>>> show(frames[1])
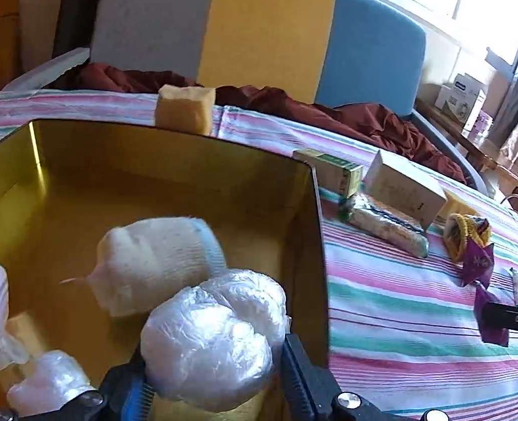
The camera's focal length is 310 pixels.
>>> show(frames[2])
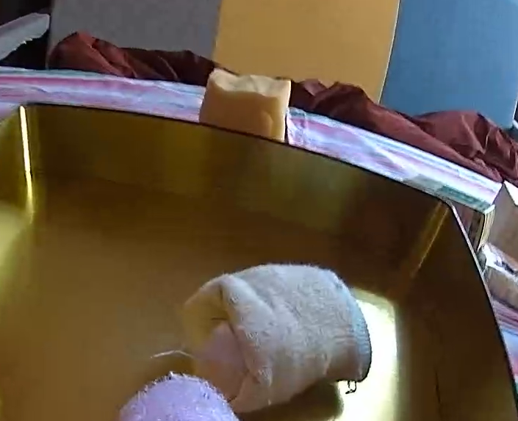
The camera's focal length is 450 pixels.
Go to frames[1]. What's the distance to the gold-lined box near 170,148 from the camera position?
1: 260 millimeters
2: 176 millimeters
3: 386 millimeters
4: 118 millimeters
1
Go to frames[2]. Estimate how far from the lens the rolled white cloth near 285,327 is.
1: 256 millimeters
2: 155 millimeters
2
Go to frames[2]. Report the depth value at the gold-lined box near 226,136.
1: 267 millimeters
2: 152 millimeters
1
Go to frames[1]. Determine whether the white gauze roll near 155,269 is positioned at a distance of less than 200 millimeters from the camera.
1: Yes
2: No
1
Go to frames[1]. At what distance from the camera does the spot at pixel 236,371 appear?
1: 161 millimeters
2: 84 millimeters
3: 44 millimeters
2
